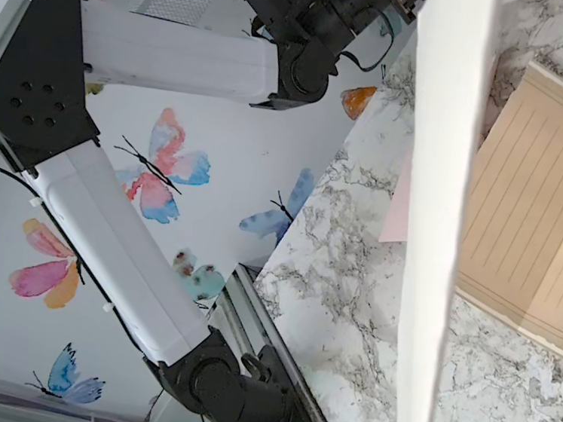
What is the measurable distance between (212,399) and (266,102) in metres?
0.275

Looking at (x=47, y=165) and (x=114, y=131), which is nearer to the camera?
(x=47, y=165)

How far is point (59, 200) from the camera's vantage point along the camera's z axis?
16.49 inches

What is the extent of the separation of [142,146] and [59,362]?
315mm

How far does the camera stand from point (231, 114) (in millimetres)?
793

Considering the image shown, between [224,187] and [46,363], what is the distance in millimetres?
342

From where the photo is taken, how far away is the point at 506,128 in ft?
1.274

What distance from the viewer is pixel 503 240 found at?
38.6 centimetres

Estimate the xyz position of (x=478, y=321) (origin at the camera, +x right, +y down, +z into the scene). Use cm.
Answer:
(17.4, 9.1, 41.5)

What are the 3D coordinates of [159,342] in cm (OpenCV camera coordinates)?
(-9.8, 10.5, 45.7)

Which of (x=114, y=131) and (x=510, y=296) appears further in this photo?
(x=114, y=131)

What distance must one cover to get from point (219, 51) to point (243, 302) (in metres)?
0.395

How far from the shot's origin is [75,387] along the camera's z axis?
2.698 feet

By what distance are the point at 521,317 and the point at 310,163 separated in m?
0.515

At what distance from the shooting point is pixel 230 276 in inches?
33.82

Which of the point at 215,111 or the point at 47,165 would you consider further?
the point at 215,111

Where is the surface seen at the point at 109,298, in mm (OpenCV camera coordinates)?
(-133, 68, 449)

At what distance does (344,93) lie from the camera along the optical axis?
82.9cm

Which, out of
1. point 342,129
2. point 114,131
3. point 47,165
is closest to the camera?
point 47,165

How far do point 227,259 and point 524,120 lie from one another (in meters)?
0.561

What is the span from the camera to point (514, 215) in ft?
1.268

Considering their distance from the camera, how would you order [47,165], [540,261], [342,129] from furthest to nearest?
[342,129], [47,165], [540,261]

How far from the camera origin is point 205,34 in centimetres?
48.0
